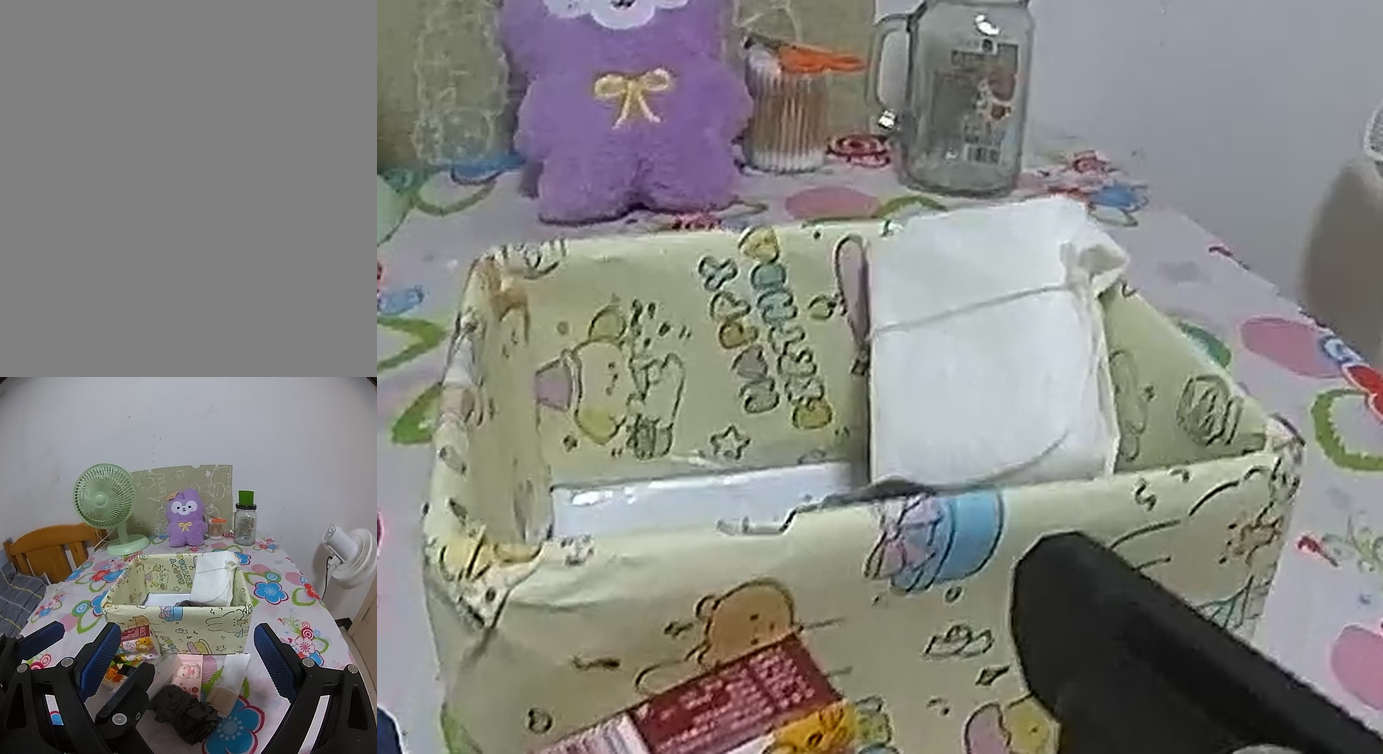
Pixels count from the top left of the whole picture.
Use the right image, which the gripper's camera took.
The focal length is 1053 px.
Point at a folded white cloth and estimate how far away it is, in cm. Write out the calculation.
Position in the image: (987, 349)
Edge pixels: (866, 346), (1107, 342)
Apparent span = √((1107 - 866)² + (346 - 342)²) = 241 px
Actual span ≈ 7.2 cm
Depth = focal length · actual span / apparent span = 1053 · 7.2 / 241 = 31.5 cm
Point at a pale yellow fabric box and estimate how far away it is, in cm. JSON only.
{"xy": [728, 606], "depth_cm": 20.4}
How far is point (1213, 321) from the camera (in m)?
0.514
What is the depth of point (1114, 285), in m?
0.311
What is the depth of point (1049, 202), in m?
0.305
